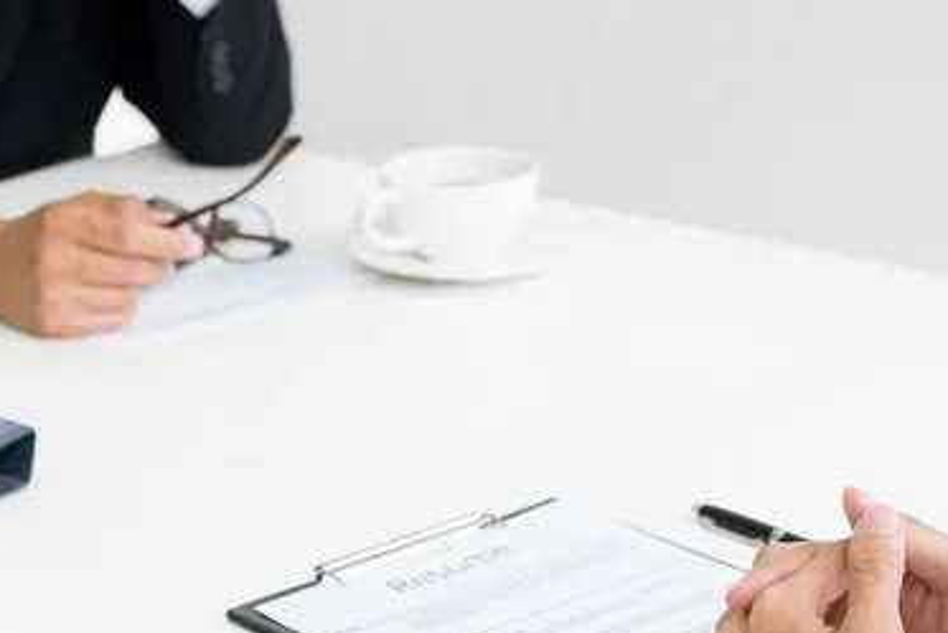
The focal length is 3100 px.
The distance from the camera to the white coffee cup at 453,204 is 1.9 m.
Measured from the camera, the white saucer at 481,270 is 1.9 m away.
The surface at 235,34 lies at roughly 2.3 m from the camera.
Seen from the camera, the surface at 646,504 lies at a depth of 1.6 m.
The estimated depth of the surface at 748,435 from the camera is 1.6 m.
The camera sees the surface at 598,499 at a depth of 1.6 m.
